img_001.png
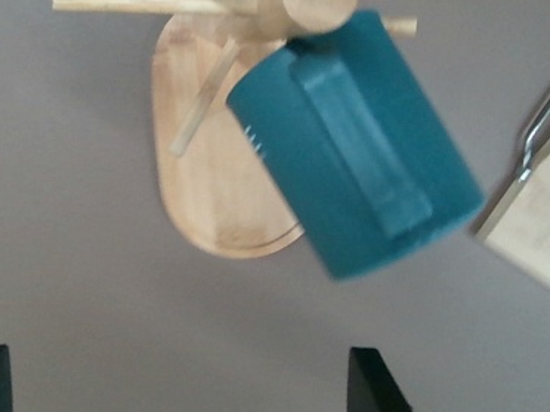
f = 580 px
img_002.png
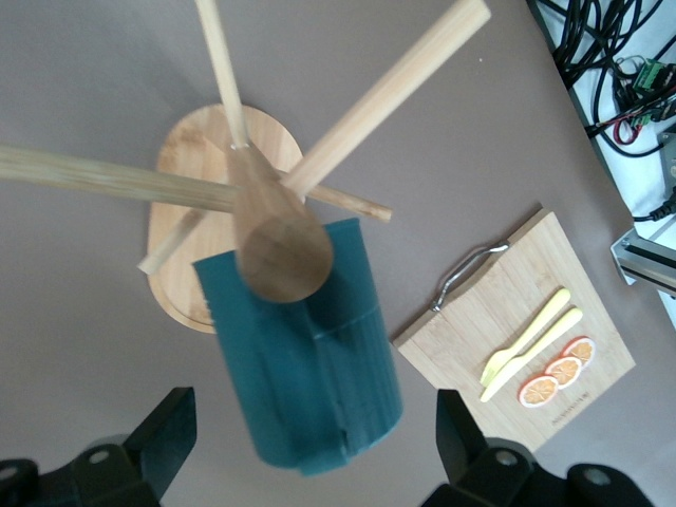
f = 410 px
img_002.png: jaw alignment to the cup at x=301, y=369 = 3 millimetres left / 25 millimetres up
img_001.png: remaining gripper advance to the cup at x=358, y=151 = 47 millimetres
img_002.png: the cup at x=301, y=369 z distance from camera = 142 millimetres
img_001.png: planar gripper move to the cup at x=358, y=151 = 62 millimetres right / 63 millimetres up
